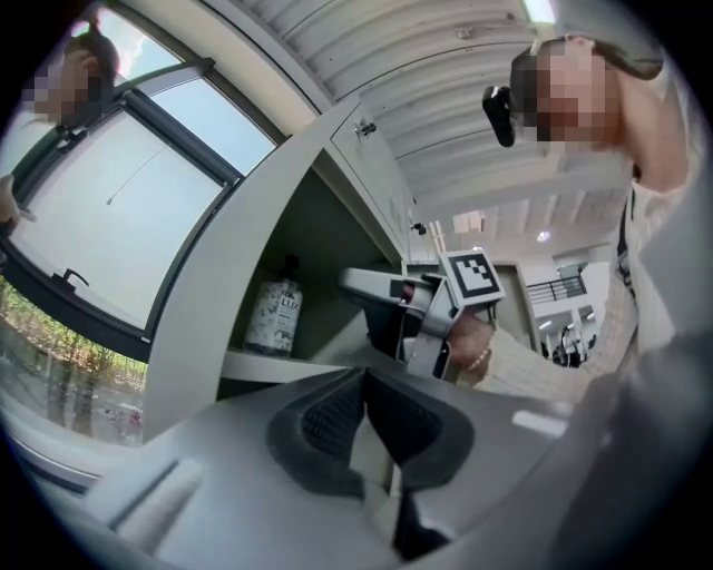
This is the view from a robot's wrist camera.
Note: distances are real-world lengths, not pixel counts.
[request] how far is it the point at (372,313) to the point at (496,294)
Tell me briefly.
[reply] Somewhere around 14.7cm.
[request] Camera-to-point at (443,283) range? Tell me briefly.
[reply] I'd say 16.2cm.
[request] Tell me which of the point at (496,294) and the point at (401,331) sits nearer to the lens. Tell me briefly.
[reply] Looks like the point at (496,294).
[request] Depth to the point at (365,328), please. Tell me briefly.
[reply] That's 33.4cm.
[request] How far is the point at (372,313) from where the picture was taken? Tell me briefly.
[reply] That's 21.5cm.
[request] Distance, the point at (401,331) to the point at (443,283)? Tell me briefly.
[reply] ~8.2cm
[request] What's the depth of the point at (492,330) in this frame? Tell me briefly.
[reply] 16.2cm or so.
[request] Determine the distance from the point at (365,328) to the point at (491,298). Tell me briefly.
[reply] ~23.5cm
